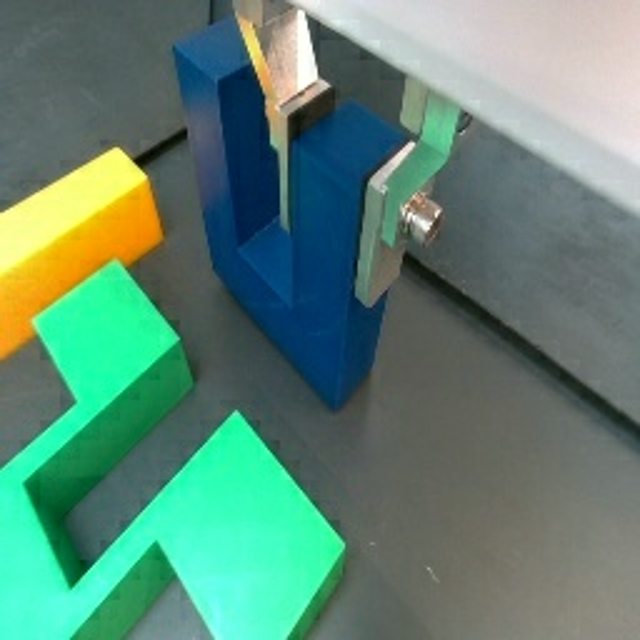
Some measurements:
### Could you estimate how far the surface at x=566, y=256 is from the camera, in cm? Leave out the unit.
19.8

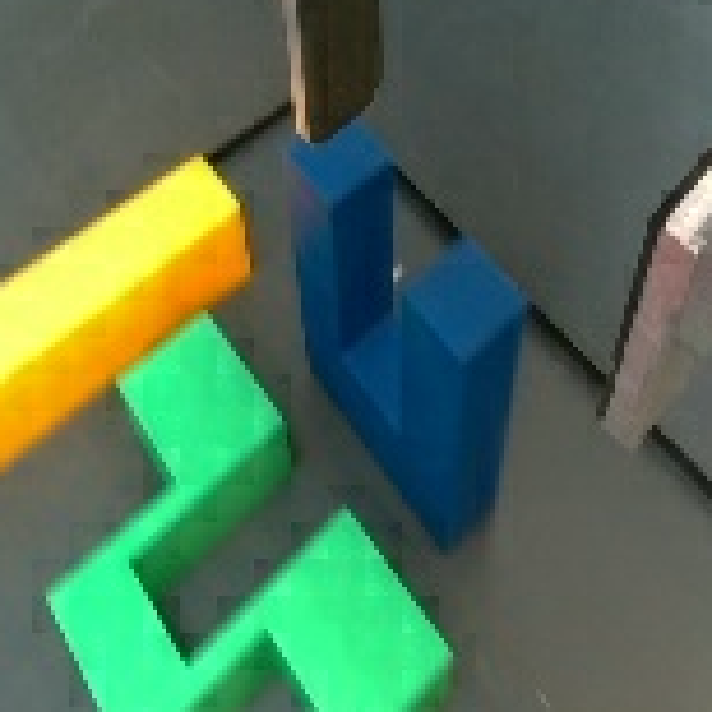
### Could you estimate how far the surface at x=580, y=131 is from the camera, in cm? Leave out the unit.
34.2

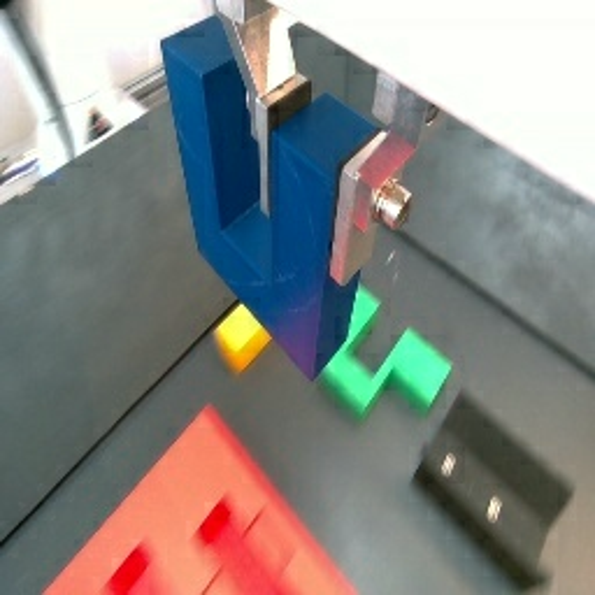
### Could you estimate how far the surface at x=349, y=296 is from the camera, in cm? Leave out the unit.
18.3

